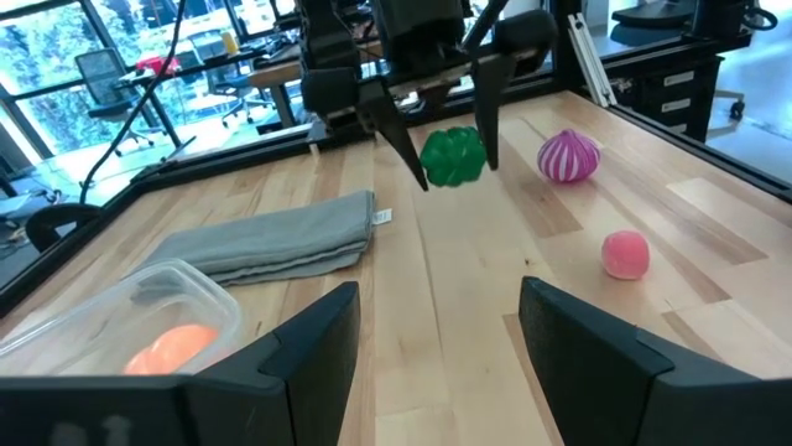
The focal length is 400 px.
[request] What's the camera depth reading for the orange ball @ (186, 340)?
[reply] 20.7cm.
[request] What's the camera depth reading for the pepper?
[reply] 28.7cm.
[request] What's the camera depth reading for the grey cloth?
[reply] 38.9cm.
[request] Would a 7cm slot accommodate the pepper widthwise? Write 1 for yes and 0 for no.
[reply] 1
